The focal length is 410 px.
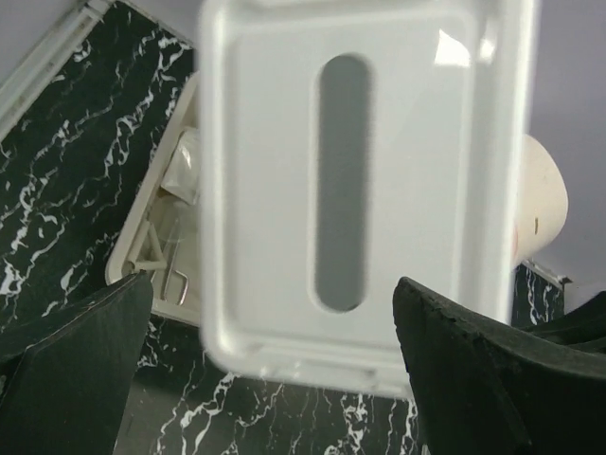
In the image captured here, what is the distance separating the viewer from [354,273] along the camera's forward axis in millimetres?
274

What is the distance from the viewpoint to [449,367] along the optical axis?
103mm

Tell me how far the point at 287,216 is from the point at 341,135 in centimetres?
6.6

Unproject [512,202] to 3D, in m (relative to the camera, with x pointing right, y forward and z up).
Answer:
(0.123, 0.249, 0.015)

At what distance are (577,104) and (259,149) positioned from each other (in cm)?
55.7

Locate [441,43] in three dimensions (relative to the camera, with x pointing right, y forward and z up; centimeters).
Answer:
(8.1, 24.6, 10.8)

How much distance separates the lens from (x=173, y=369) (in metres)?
0.504

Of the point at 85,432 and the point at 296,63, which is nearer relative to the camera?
the point at 85,432

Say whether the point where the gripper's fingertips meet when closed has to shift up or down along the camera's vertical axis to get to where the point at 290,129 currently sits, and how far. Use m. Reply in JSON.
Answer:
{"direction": "up", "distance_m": 0.086}

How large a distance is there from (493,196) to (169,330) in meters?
0.418

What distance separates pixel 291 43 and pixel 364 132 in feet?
0.257

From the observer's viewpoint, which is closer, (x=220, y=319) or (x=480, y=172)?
(x=480, y=172)

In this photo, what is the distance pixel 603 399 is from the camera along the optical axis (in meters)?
0.056

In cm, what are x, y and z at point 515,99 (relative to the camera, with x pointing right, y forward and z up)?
(12.1, 24.0, 7.3)

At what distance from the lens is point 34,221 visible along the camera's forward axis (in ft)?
1.544

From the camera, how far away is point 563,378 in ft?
0.209

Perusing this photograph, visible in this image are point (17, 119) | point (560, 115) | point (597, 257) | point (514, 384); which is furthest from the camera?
point (597, 257)

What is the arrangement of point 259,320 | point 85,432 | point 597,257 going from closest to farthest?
1. point 85,432
2. point 259,320
3. point 597,257

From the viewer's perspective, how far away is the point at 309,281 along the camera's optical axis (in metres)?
0.285

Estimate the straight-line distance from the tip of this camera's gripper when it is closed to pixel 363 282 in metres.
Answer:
0.136

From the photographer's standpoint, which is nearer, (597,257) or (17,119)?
(17,119)

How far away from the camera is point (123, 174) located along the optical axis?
1.780 feet

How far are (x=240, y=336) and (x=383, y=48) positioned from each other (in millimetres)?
220

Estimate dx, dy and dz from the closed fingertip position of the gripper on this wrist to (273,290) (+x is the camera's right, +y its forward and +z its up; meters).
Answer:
(-0.009, 0.145, -0.026)

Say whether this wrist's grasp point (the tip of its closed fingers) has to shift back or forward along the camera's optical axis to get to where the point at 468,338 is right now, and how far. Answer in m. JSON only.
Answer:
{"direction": "back", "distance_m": 0.055}

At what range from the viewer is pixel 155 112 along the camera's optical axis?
59.4cm

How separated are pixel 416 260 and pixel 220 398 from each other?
1.227 ft
